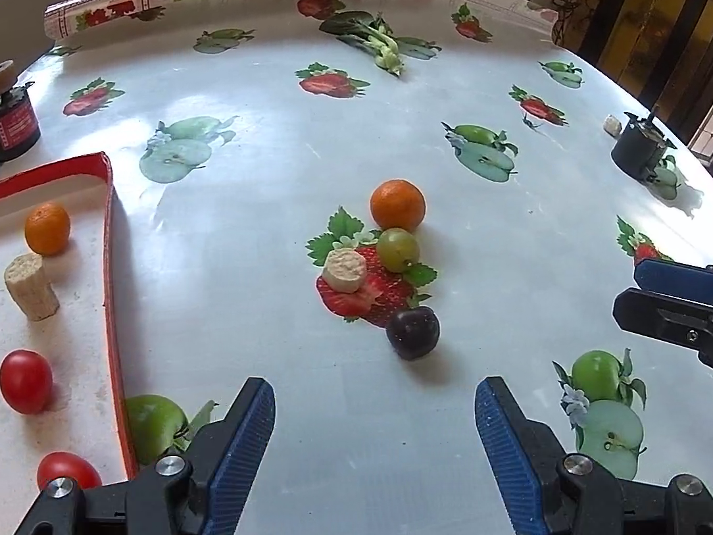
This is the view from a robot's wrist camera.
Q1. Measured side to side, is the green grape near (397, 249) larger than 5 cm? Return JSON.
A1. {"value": false}

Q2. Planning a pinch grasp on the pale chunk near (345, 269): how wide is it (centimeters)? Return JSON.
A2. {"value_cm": 2.4}

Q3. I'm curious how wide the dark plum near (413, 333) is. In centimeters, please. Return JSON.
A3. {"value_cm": 2.8}

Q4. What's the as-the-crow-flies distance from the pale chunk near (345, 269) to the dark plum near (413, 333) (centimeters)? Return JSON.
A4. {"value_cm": 5.4}

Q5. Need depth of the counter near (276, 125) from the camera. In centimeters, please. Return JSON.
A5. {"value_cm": 33.0}

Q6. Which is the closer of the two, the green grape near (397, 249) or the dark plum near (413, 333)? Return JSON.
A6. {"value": "dark plum"}

